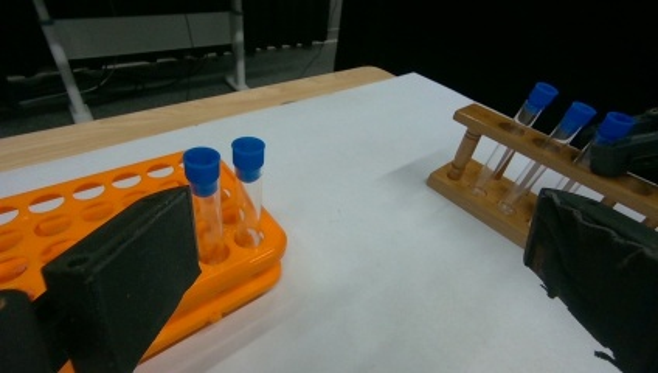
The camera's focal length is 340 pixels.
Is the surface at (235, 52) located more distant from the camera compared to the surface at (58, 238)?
yes
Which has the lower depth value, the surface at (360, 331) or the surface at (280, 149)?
surface at (360, 331)
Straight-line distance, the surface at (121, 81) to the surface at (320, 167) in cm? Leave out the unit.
181.3
